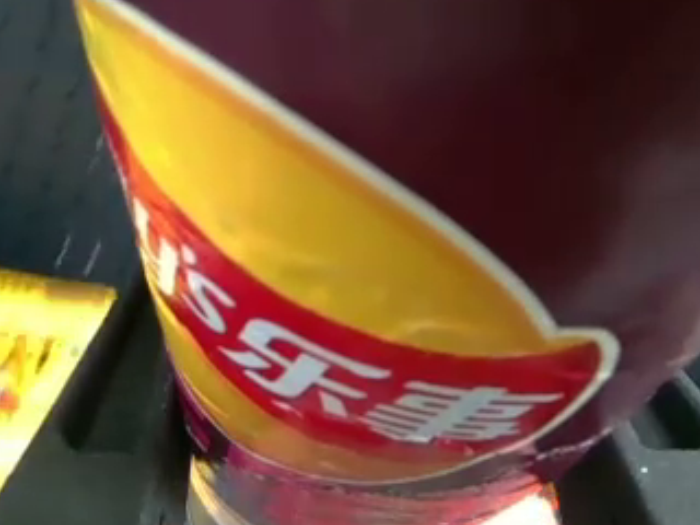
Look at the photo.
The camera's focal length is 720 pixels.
Along the viewing direction, how far away is the spot at x=75, y=75?
0.416m.
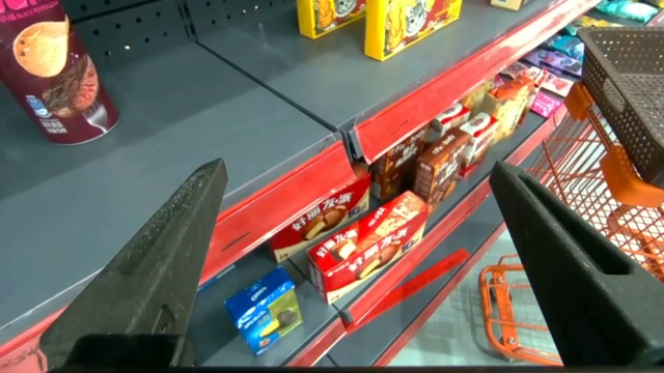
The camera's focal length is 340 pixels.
Along the viewing direction, how far away is the spot at x=504, y=346?
0.898m.
